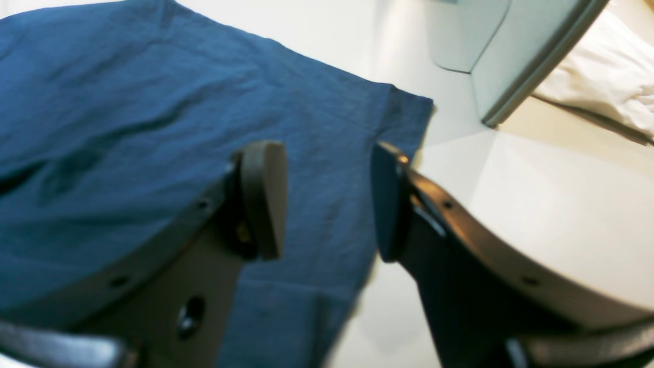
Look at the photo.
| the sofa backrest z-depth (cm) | no sofa backrest in view |
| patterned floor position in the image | patterned floor not found |
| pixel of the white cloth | (602, 77) |
